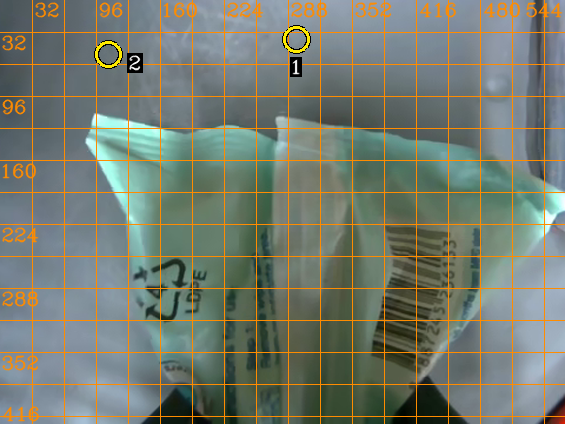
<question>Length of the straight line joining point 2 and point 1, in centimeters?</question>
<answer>4.0</answer>
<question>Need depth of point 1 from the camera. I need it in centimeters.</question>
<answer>8.5</answer>
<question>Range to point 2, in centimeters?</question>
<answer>8.4</answer>
